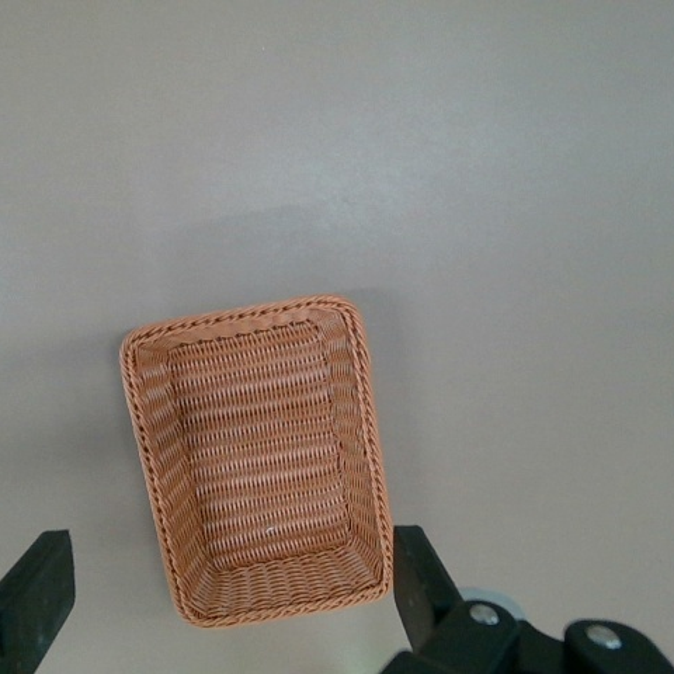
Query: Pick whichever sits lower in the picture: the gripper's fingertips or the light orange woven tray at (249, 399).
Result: The gripper's fingertips
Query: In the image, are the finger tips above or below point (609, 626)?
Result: Above
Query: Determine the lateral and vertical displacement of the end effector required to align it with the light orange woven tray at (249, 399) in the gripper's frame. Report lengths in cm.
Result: Left: 0.8 centimeters, down: 5.7 centimeters
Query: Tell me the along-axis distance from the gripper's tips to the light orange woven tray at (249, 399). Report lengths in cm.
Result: Approximately 43.3 centimeters
